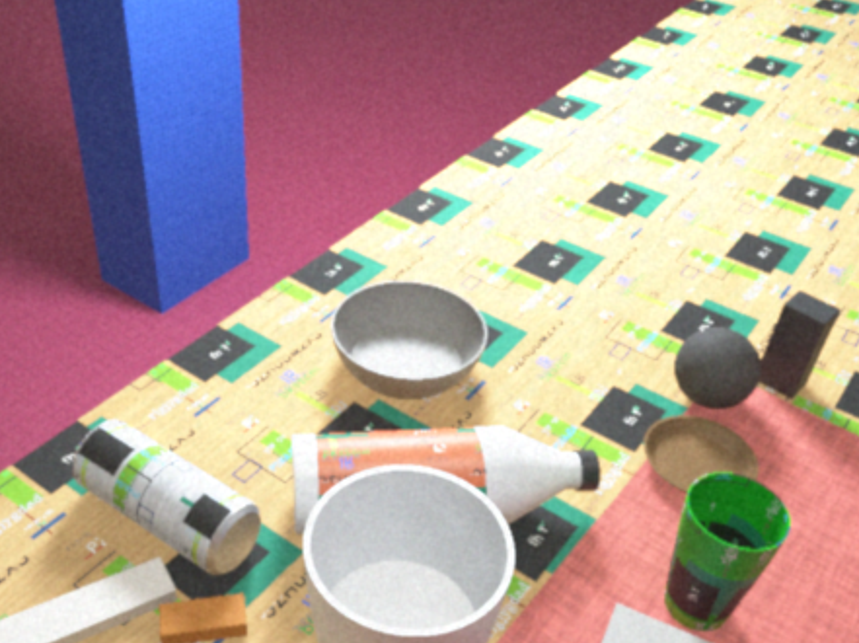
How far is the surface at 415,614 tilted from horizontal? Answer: Approx. 0 degrees
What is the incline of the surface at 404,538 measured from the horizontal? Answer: Approx. 83 degrees
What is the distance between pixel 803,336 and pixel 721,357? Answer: Approx. 7.9 cm
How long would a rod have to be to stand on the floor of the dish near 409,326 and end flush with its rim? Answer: Approx. 3.7 cm
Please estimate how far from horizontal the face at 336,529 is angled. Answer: Approx. 85 degrees
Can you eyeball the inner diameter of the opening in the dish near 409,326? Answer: Approx. 12.5 cm
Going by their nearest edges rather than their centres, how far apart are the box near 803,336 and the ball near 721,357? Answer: Approx. 2.1 cm
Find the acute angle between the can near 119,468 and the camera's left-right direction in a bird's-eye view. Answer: Approx. 33 degrees
